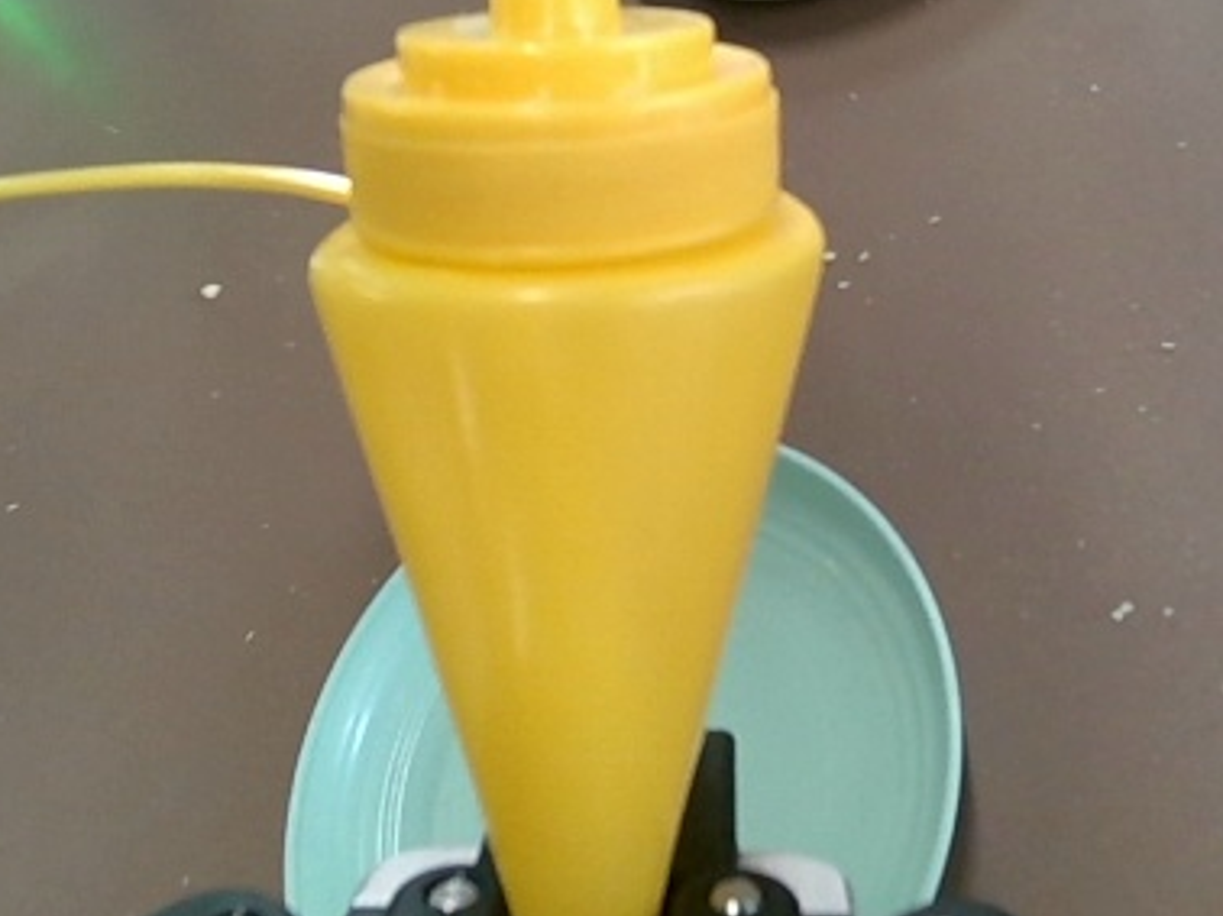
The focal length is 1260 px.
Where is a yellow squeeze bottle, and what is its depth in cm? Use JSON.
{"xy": [567, 273], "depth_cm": 9.7}
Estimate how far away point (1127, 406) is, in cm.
35.8
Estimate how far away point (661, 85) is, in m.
0.101
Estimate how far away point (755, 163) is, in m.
0.105
